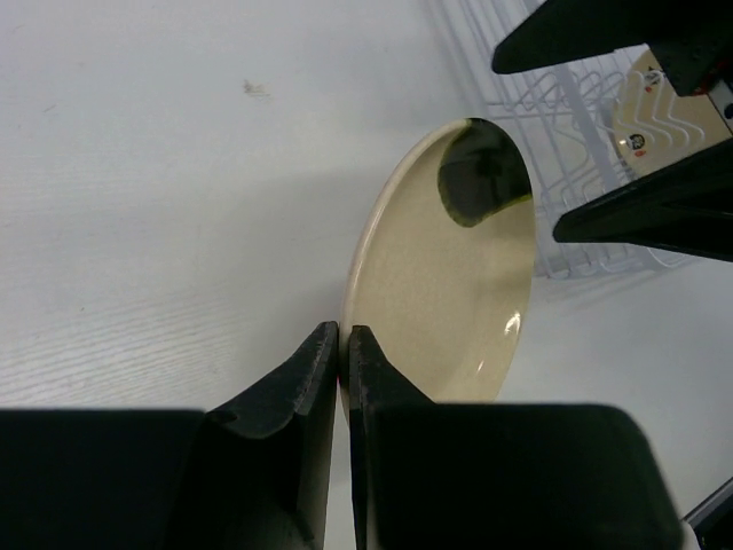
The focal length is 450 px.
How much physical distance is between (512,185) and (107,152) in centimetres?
24.3

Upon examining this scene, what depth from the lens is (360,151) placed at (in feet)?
1.175

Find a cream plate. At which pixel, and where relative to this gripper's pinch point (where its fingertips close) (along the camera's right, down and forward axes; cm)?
(447, 276), offset (4.3, -1.9, 4.6)

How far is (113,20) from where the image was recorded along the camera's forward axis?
30.4 cm

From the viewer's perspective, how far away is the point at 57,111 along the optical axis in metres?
0.273

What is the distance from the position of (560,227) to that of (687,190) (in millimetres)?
41

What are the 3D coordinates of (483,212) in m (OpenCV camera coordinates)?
(0.056, -0.032, 0.204)

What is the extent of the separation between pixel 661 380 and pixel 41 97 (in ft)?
1.815

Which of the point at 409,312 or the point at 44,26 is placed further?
the point at 44,26

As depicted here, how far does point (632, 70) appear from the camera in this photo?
0.469 meters

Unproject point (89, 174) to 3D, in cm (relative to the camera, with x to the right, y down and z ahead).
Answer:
(-16.6, -6.6, 27.0)

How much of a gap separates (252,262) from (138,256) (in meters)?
0.069

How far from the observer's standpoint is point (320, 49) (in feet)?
1.215

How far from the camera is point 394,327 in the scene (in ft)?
0.576

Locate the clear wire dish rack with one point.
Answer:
(538, 103)

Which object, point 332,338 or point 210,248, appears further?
point 210,248

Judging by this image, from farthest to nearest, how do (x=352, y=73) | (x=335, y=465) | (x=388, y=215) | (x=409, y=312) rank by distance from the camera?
(x=352, y=73), (x=335, y=465), (x=409, y=312), (x=388, y=215)

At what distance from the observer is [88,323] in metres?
0.249

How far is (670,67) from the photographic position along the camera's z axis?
0.668 feet
